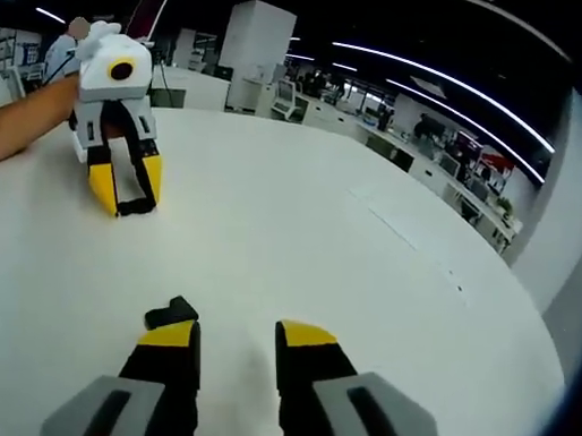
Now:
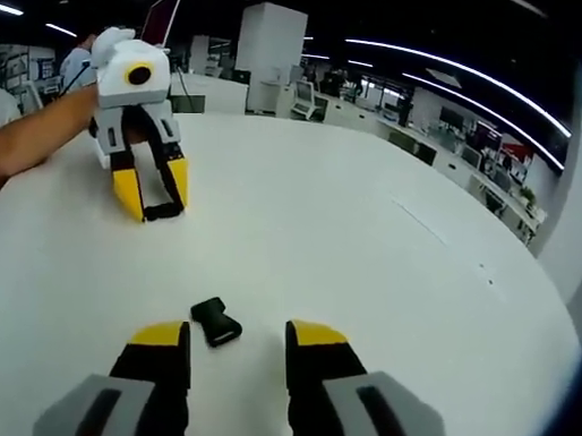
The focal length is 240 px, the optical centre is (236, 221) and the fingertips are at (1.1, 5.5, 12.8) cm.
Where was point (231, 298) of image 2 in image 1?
[203, 298]
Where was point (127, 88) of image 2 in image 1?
[108, 83]
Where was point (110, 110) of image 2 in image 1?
[90, 104]
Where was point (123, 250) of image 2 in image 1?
[97, 246]
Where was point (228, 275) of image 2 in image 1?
[199, 275]
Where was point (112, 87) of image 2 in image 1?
[94, 81]
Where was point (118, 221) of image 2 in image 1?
[92, 215]
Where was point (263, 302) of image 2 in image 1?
[235, 303]
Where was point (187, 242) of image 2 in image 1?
[159, 240]
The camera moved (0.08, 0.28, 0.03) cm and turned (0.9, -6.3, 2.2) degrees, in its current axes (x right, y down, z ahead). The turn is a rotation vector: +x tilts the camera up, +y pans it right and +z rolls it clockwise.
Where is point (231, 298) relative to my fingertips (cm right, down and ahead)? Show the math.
Match in image 1: (203, 298)
Lens distortion: small
Corrected for the turn = (203, 298) rotated by (-0.9, 6.3, -2.2) degrees = (233, 302)
Disparity in y = 302 − 298 = 4 px, too small to triangulate
Depth ≈ 15.2 cm
Right of the camera ≈ -0.3 cm
Down from the camera ≈ 5.1 cm
Offset = (right, down, depth) − fingertips = (-0.3, 5.1, 15.2) − (1.1, 5.5, 12.8) = (-1.4, -0.4, 2.4) cm
Between the fingers? no
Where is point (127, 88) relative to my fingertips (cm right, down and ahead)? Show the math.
Match in image 1: (108, 83)
Lens distortion: too large to triangulate
Depth ≈ 19.7 cm
Right of the camera ≈ -11.0 cm
Down from the camera ≈ -13.4 cm
Offset = (right, down, depth) − fingertips = (-11.0, -13.4, 19.7) − (1.1, 5.5, 12.8) = (-12.1, -18.9, 6.9) cm
Between the fingers? no
